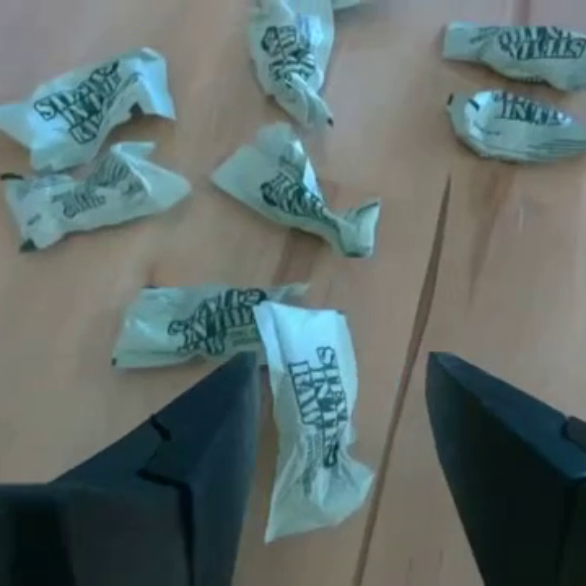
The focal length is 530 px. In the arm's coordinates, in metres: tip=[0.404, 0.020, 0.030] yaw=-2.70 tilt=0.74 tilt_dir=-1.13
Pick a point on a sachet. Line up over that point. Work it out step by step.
Sachet: pixel (311, 414)
Going straight down, the gripper lands at: (346, 402)
Gap right in the image ≈ -0.008 m
Gap up in the image ≈ -0.003 m
Image right, in the arm's axes = (cos(yaw), sin(yaw)) = (cos(-2.70), sin(-2.70)) = (-0.904, -0.427)
Image up, in the arm's axes = (-sin(yaw), cos(yaw)) = (0.427, -0.904)
Move = gap right × image right + gap up × image up = -0.008 × (-0.904, -0.427) + (-0.003) × (0.427, -0.904) = (0.006, 0.006) m
New position = tip + move = (0.404, 0.020) + (0.006, 0.006) = (0.410, 0.026) m
Length of the move = √(0.006² + 0.006²) = 0.008 m
Lined up to begin with (within 0.02 m)? 0.008 < 0.02, so yes
